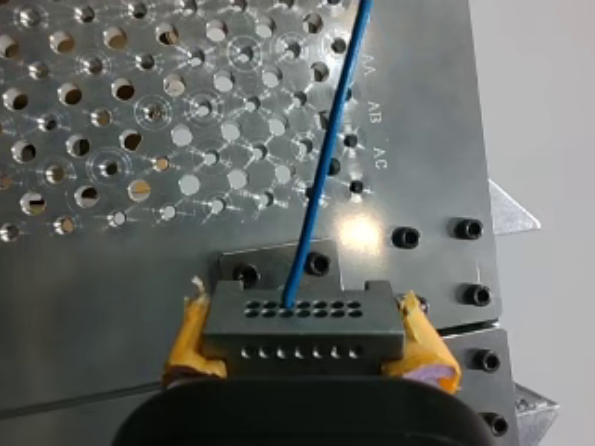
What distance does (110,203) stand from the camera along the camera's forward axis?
0.222 metres

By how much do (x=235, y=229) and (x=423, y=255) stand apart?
8.4 centimetres

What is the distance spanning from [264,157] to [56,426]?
5.34 inches

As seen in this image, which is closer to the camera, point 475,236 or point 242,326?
point 242,326

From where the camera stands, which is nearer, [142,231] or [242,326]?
[242,326]

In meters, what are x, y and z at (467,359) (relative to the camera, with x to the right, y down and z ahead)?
(0.077, 0.062, 0.253)

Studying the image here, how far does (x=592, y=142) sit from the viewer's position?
0.922 feet

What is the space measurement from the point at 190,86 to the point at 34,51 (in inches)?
2.35

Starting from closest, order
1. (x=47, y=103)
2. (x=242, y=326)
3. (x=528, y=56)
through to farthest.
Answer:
(x=242, y=326), (x=47, y=103), (x=528, y=56)

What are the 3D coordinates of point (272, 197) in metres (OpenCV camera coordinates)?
(-0.011, -0.011, 0.235)

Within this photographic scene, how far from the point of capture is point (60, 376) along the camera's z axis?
220 mm

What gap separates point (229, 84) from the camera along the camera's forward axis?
0.764 ft

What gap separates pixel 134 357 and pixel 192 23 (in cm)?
13.7

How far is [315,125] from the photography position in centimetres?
23.8

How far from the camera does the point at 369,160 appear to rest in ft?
0.799

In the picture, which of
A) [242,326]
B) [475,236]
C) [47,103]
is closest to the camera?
[242,326]

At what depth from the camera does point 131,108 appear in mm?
224

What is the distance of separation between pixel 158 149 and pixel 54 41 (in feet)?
0.184

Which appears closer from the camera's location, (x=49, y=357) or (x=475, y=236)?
(x=49, y=357)

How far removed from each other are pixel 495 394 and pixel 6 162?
9.04 inches

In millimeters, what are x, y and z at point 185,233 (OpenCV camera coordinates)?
(-46, 4, 228)

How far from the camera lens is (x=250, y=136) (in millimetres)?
232

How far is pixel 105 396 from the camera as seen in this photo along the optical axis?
223mm
